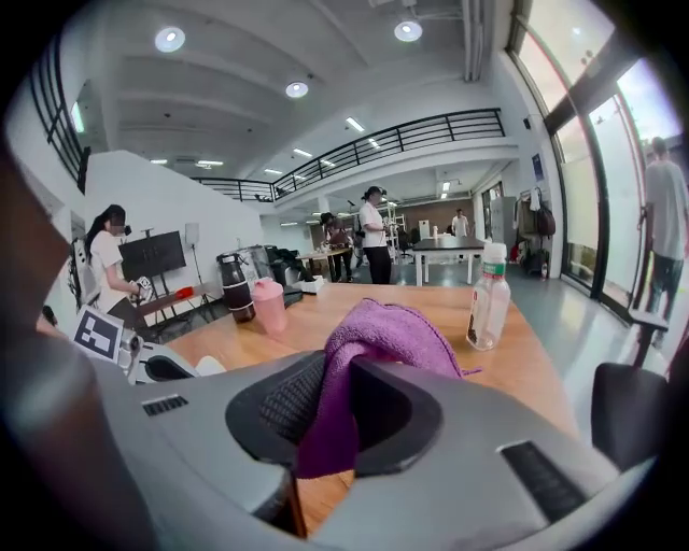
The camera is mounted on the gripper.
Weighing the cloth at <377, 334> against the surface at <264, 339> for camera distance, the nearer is the cloth at <377, 334>.
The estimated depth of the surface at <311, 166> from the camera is 450.9 cm.
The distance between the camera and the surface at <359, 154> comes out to 374.7 cm.
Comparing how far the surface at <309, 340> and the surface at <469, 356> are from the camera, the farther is the surface at <309, 340>.
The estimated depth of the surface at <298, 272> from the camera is 306.9 cm.
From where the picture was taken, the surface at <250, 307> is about 54.7 cm away.
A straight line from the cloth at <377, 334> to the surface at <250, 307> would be 57.3 cm long.
